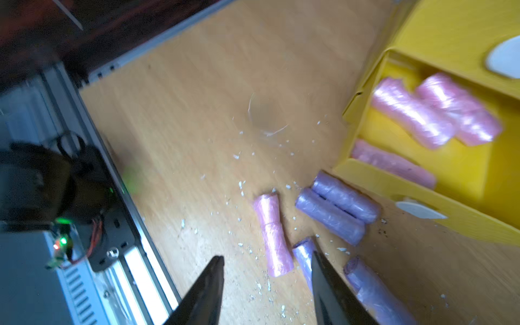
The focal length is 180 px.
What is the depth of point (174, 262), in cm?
28.4
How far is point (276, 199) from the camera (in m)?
0.286
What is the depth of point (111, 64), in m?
0.421
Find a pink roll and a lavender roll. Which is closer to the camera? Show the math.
Pink roll: pixel (430, 127), depth ≈ 22.4 cm
Lavender roll: pixel (340, 222), depth ≈ 26.6 cm
Comparison: 22.4 < 26.6
Closer to the camera: pink roll
